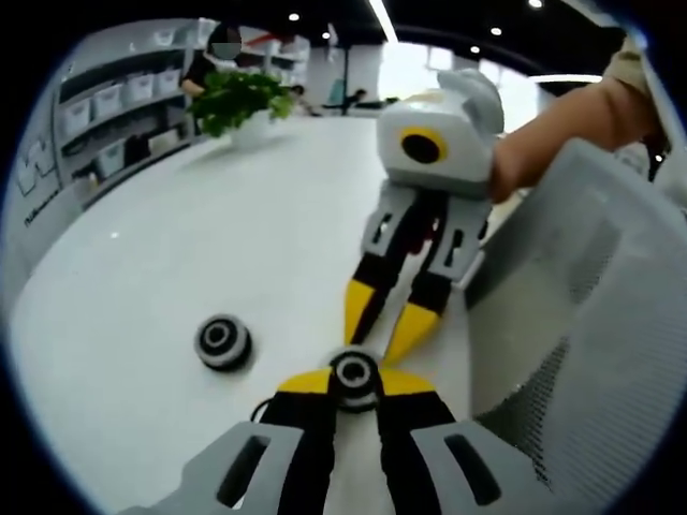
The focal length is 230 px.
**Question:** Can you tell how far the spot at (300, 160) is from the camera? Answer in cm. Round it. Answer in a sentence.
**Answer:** From the viewpoint of this photo, the spot at (300, 160) is 49 cm away.

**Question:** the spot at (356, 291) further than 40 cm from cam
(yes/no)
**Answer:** no

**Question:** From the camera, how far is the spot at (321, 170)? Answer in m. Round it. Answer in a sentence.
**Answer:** From the viewpoint of this photo, the spot at (321, 170) is 0.43 m away.

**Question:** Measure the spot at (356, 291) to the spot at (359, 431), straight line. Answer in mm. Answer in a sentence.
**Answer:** The spot at (356, 291) and the spot at (359, 431) are 93 mm apart.

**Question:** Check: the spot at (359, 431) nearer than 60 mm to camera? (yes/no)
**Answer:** no

